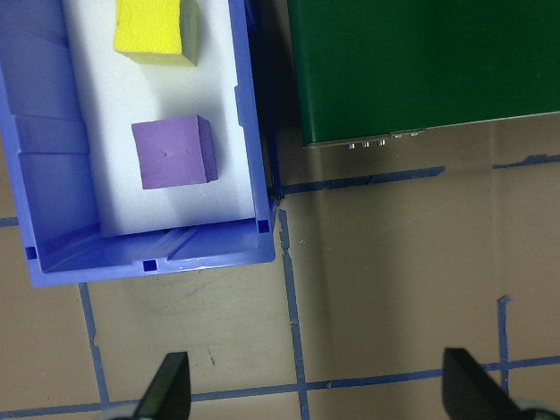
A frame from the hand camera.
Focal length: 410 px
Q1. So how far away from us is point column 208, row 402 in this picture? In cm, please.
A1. Roughly 50.5 cm from the viewpoint.

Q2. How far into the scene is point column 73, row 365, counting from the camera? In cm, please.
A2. 50.4 cm from the camera.

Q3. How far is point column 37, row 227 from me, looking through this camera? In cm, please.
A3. Estimated at 33.8 cm.

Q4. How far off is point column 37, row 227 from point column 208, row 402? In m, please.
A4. It's about 0.299 m.

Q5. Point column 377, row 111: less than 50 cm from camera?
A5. Yes

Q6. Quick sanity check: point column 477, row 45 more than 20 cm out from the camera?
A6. Yes

